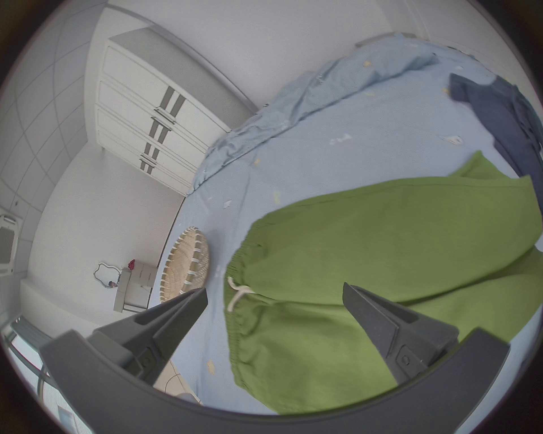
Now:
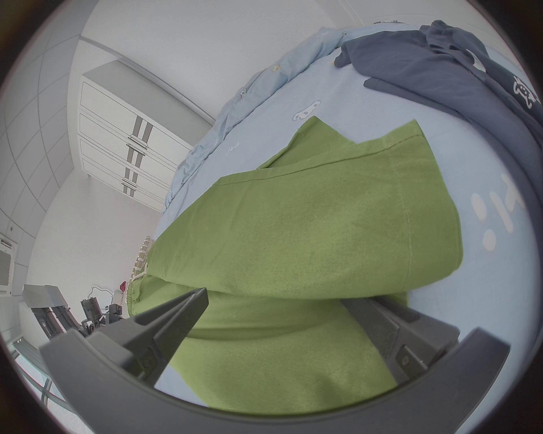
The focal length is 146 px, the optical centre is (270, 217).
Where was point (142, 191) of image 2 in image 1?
[161, 169]
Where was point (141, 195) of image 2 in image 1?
[160, 173]
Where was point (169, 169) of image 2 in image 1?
[196, 148]
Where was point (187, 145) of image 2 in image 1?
[221, 124]
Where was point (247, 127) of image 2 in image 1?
[348, 120]
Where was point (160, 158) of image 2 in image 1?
[188, 135]
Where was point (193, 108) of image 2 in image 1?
[227, 86]
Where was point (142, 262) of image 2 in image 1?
[198, 263]
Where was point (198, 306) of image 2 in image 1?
on the gripper
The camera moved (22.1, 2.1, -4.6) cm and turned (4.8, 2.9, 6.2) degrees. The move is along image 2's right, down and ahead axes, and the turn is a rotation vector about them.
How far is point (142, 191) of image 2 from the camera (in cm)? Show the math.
Match in image 1: (161, 169)
Lens distortion: too large to triangulate
Depth by eye ≈ 163.1 cm
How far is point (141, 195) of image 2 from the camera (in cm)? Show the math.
Match in image 1: (160, 173)
Lens distortion: too large to triangulate
Depth by eye ≈ 171.0 cm
